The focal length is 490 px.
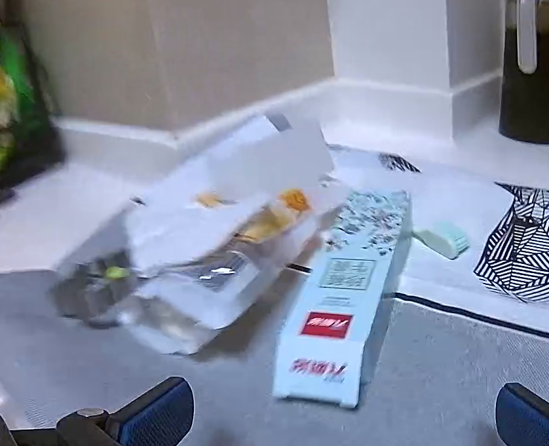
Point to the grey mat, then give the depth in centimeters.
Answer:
[416, 422], 18.3 centimeters

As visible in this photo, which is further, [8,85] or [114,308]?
[8,85]

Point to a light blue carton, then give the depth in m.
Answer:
(344, 291), 0.228 m

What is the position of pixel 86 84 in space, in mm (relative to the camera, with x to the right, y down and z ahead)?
(-225, -166, 539)

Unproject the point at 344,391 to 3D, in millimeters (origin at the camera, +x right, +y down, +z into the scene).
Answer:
(28, 70, 193)

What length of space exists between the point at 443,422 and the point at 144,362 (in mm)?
148

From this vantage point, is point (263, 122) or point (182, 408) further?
point (263, 122)

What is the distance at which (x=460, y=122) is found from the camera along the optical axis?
0.48 m

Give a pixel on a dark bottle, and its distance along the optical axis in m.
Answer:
(537,61), 0.417 m

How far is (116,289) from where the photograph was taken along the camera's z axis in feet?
0.88

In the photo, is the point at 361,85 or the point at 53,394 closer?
the point at 53,394

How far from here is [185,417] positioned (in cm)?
12.5

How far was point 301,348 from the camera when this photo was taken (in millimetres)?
207

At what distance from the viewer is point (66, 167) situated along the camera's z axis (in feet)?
2.09

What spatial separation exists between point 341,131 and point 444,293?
0.33m

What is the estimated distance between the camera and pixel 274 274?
0.825ft

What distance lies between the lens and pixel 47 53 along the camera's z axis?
1.926ft

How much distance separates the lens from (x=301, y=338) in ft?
0.69

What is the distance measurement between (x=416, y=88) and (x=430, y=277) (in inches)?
11.34

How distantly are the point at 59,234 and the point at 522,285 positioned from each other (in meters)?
0.40
